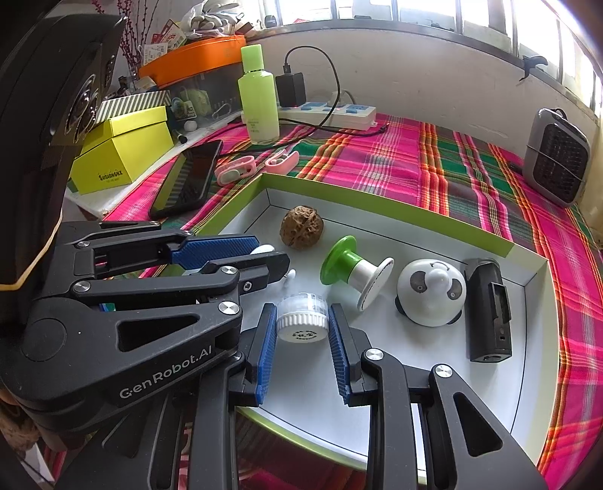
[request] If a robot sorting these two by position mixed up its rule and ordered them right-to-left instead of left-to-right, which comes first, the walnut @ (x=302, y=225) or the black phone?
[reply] the walnut
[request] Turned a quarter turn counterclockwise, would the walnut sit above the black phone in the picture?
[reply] yes
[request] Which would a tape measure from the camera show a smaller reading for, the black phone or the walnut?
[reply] the walnut
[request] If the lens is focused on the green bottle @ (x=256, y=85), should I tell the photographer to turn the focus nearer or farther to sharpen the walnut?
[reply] nearer
